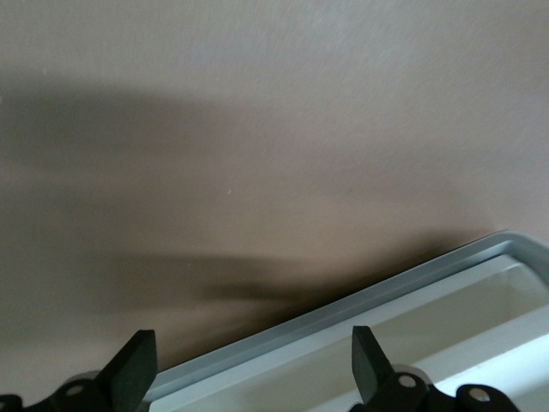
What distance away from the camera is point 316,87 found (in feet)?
0.537

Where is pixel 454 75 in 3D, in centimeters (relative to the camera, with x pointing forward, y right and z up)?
(17.4, 9.3, 7.1)

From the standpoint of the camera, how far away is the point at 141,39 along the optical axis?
141mm

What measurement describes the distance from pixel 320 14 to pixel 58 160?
139 mm

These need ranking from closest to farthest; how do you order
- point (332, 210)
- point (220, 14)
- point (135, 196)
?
1. point (220, 14)
2. point (135, 196)
3. point (332, 210)

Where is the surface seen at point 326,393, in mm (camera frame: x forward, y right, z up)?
(187, 28, -104)

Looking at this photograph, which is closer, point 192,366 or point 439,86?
point 439,86

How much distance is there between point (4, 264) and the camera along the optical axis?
17.0 cm

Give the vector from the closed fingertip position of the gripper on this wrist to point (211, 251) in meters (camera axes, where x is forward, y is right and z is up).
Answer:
(0.024, -0.027, 0.039)

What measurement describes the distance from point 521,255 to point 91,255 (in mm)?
248

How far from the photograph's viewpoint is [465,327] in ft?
0.594

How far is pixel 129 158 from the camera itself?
161mm

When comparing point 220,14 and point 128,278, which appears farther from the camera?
point 128,278

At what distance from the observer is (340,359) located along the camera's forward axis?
7.46 inches

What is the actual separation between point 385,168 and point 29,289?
0.206 metres

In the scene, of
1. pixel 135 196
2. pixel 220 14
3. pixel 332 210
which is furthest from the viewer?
pixel 332 210

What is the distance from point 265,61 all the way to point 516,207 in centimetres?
18.9

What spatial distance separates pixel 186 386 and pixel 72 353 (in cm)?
7.3

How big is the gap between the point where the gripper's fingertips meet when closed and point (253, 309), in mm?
46

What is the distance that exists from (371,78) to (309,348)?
0.151 meters

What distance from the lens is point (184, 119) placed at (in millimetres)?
158

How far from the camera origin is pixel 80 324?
193 mm

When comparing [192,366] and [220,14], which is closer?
[220,14]

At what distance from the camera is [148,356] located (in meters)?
0.142

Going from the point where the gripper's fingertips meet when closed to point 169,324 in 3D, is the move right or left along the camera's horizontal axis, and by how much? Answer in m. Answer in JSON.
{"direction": "left", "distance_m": 0.056}

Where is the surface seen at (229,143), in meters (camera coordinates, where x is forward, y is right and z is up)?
(0.167, -0.024, 0.033)

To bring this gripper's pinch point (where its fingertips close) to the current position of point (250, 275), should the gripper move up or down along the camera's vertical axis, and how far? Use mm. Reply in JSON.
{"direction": "up", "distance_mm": 23}
